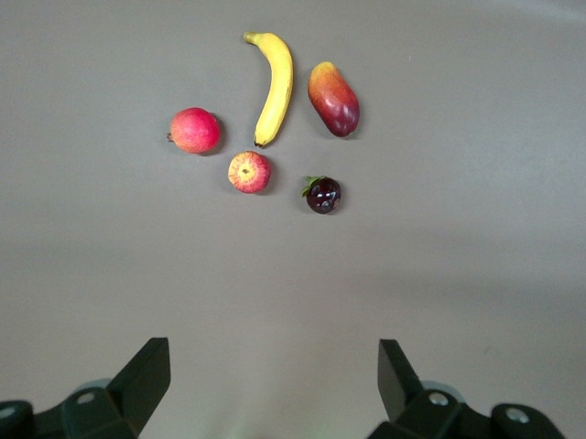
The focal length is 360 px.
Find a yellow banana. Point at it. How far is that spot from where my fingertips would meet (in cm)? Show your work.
Where the fingertips would meet: pixel (273, 357), depth: about 16.4 cm
Yellow banana: pixel (276, 85), depth: about 57.2 cm
Ahead = object depth - fingertip depth = 57.2 - 16.4 = 40.8 cm
Right of the fingertips: about -2.0 cm
Down from the fingertips: about -28.5 cm
Total distance = sqrt(ahead^2 + right^2 + down^2) = sqrt(40.8^2 + (-2.0)^2 + (-28.5)^2) = 49.8 cm
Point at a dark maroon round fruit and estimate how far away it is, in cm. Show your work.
Pixel: (322, 195)
Edges: (310, 208), (336, 182)
Span in the image = sqrt((336 - 310)^2 + (208 - 182)^2) = 37 px
True span: about 6.0 cm
Depth = focal length * true span / span in the image = 360 * 6.0 / 37 = 58.4 cm
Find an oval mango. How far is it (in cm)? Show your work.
Pixel: (333, 98)
Edges: (313, 69), (354, 130)
Span in the image = sqrt((354 - 313)^2 + (130 - 69)^2) = 73 px
True span: about 11.7 cm
Depth = focal length * true span / span in the image = 360 * 11.7 / 73 = 57.7 cm
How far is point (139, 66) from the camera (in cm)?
62.9
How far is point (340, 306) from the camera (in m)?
0.650
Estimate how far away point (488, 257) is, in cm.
61.2
